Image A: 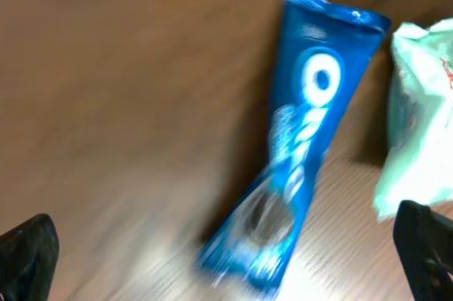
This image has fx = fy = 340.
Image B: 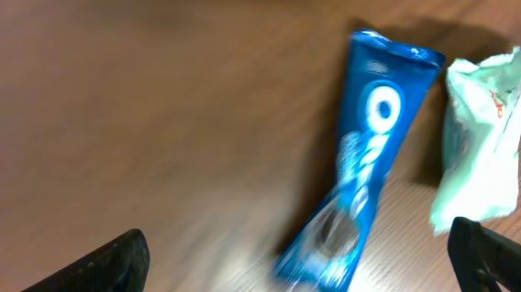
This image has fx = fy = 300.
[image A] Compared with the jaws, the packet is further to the right in the image.
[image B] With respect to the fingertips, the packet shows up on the right side of the frame.
